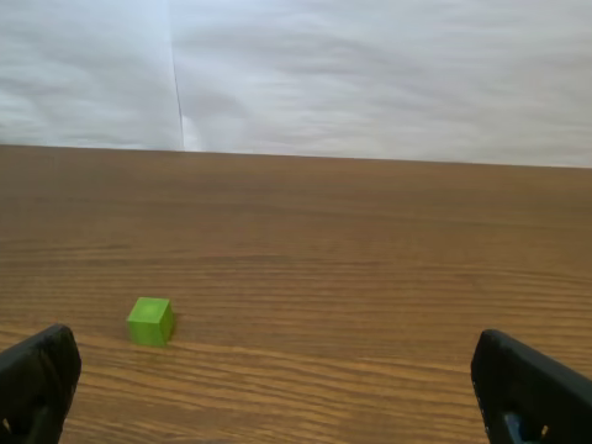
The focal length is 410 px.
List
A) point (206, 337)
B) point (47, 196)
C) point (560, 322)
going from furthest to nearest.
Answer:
point (47, 196)
point (560, 322)
point (206, 337)

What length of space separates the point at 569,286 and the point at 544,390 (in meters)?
0.378

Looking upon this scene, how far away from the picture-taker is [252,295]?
0.367 metres

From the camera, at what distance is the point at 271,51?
0.567 m

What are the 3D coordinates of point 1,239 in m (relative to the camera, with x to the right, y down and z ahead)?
(-0.331, 0.020, 0.433)

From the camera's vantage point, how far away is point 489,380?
9.3 cm

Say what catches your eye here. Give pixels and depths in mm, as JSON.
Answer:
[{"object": "green cube", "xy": [151, 320], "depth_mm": 298}, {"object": "pale wall", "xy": [374, 74], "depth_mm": 576}]

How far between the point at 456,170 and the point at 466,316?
31.3 cm

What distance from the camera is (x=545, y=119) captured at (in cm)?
59.4

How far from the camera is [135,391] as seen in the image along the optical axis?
27.7 centimetres

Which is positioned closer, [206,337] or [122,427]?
[122,427]

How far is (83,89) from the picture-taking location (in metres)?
0.615

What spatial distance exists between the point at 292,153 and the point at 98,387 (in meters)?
0.454

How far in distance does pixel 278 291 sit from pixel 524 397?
30.0 centimetres

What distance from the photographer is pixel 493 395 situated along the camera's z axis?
91mm

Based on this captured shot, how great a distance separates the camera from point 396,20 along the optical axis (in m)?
0.537

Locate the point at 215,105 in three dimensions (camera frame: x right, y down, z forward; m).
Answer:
(-0.124, -0.179, 0.614)

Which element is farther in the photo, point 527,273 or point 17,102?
point 17,102
